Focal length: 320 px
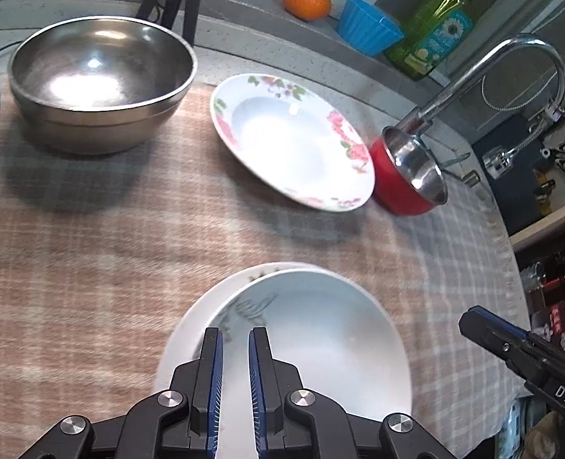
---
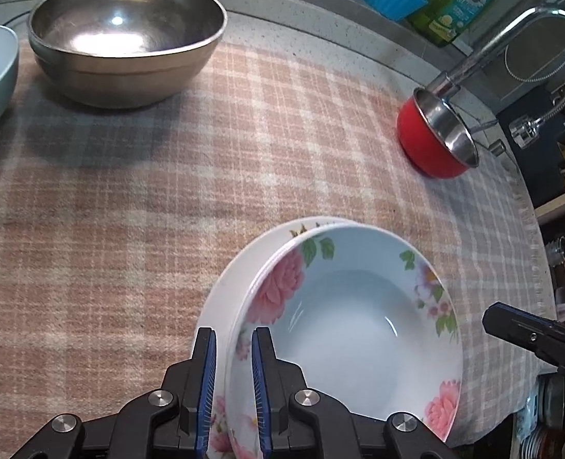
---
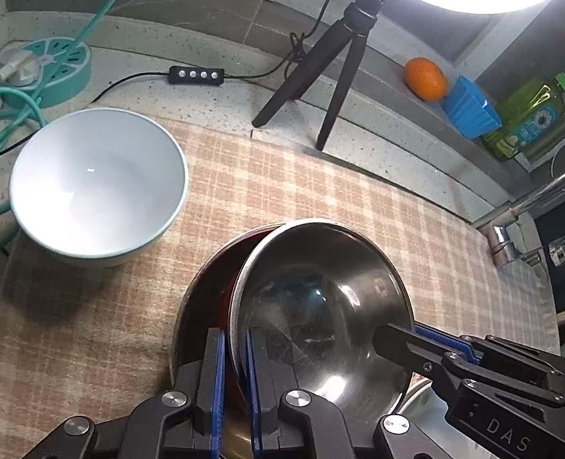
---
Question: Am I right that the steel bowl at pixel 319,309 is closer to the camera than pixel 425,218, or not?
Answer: yes

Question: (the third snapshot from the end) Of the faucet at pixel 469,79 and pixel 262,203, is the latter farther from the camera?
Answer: no

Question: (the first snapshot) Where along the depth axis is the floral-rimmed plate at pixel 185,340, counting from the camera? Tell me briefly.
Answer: The distance between the lens and the floral-rimmed plate at pixel 185,340 is 0.164 meters.

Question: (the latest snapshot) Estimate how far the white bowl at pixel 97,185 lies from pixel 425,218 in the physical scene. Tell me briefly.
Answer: The distance of pixel 425,218 from the white bowl at pixel 97,185 is about 0.374 meters.

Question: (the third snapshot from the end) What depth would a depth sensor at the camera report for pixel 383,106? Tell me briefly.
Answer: The z-distance from the camera to pixel 383,106 is 0.569 meters.

